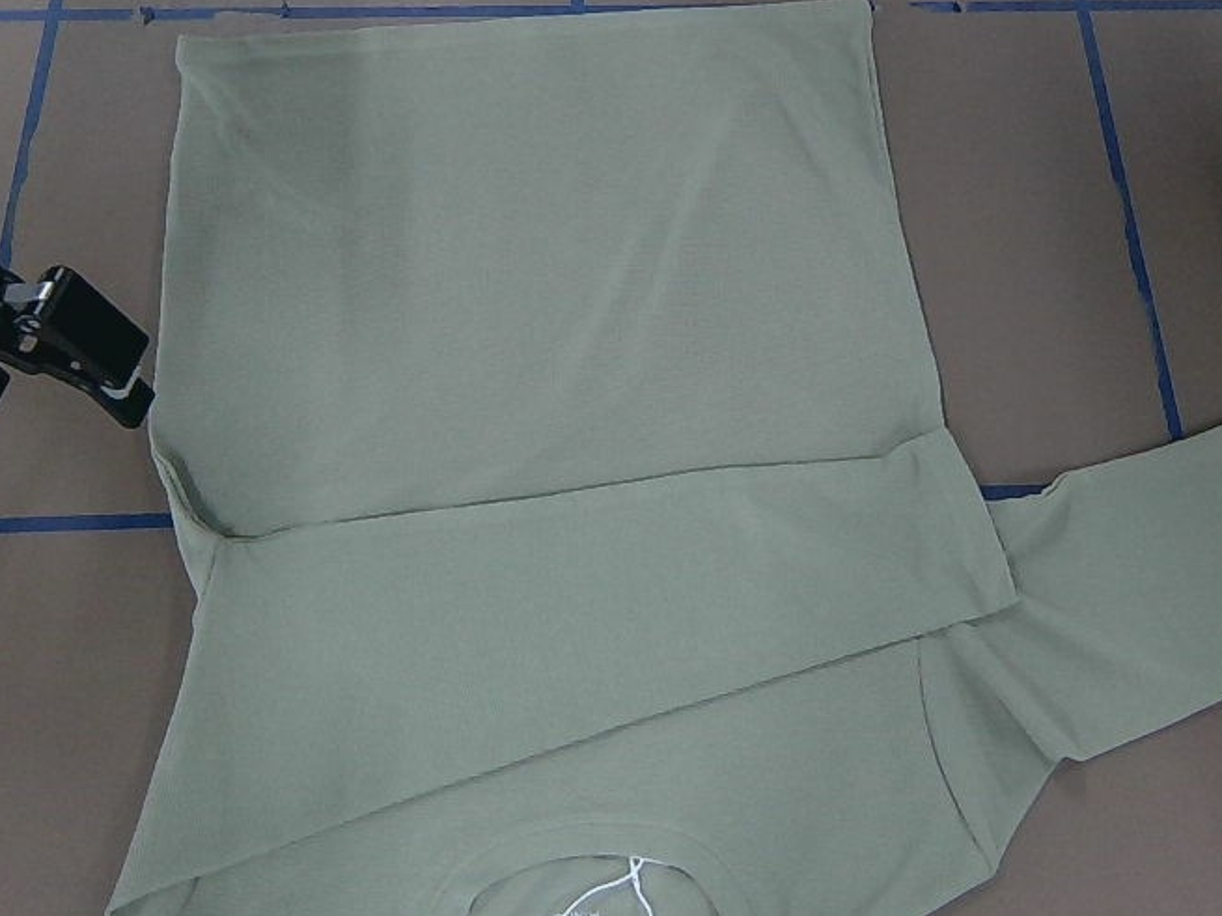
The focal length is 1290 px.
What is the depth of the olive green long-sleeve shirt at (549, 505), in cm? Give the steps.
Actual span ≈ 49.1 cm
Endpoints: (163, 505), (935, 505)
Apparent span = 935 − 163 = 772 px
Distance = focal length × actual span / apparent span = 1290 × 49.1 / 772 = 82.0 cm
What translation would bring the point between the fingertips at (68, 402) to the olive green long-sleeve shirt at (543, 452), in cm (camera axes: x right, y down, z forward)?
22.0, 4.3, 19.4
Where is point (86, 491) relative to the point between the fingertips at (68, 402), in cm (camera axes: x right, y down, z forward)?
-6.9, 6.6, 17.2
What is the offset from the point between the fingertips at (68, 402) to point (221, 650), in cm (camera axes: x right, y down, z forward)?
3.3, 15.5, 12.5
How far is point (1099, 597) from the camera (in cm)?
82.0
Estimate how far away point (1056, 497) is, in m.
0.836
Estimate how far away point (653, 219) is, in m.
0.919
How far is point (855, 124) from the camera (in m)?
0.959
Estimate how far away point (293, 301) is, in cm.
88.2
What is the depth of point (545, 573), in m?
0.810
